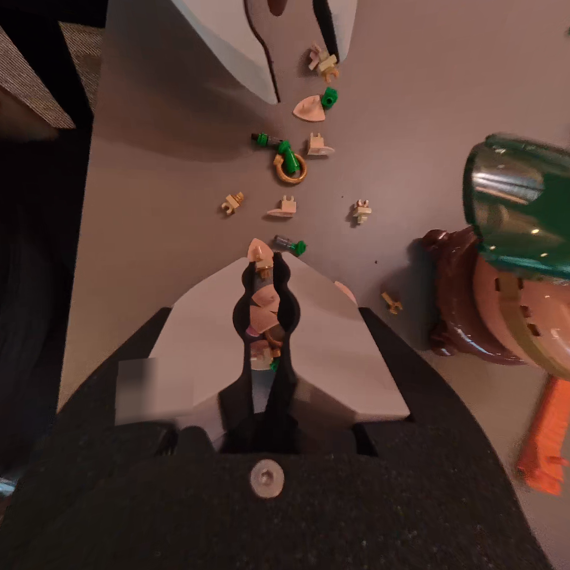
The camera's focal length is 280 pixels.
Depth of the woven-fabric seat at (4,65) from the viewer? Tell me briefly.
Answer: I'd say 0.785 m.
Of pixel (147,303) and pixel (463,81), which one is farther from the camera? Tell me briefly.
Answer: The farther one is pixel (463,81).
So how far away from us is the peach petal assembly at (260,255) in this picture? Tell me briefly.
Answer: The camera is 0.161 m from the peach petal assembly at (260,255).
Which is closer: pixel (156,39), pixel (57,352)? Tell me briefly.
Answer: pixel (156,39)
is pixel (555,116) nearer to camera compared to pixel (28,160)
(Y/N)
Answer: Y
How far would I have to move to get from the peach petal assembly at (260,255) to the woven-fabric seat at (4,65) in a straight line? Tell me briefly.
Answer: About 1.209 m apart.
